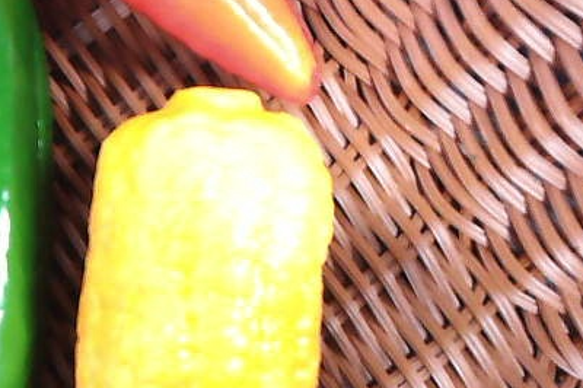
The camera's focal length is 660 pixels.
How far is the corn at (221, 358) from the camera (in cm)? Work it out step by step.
Real size ≈ 4.0 cm
Endpoints: (77, 349), (320, 365)
Size in the image = √((320 - 77)² + (365 - 349)²) = 244 px
Distance from the camera = focal length · real size / size in the image = 660 · 4.0 / 244 = 10.8 cm
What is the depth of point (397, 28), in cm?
14.7
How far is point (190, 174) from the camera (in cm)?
10.2
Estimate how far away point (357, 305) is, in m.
0.151
